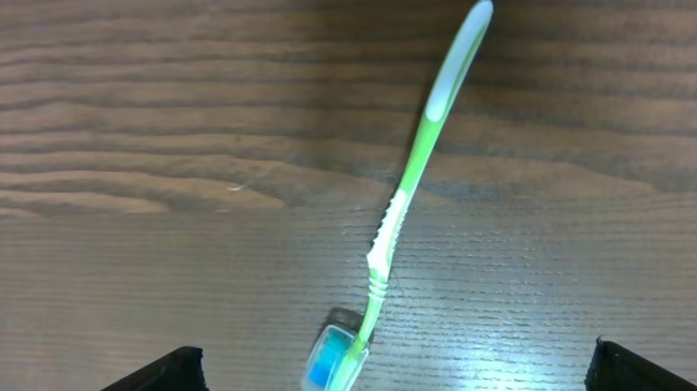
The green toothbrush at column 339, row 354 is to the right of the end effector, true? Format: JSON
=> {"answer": false}
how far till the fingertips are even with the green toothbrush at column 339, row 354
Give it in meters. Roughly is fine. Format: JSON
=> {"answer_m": 0.07}
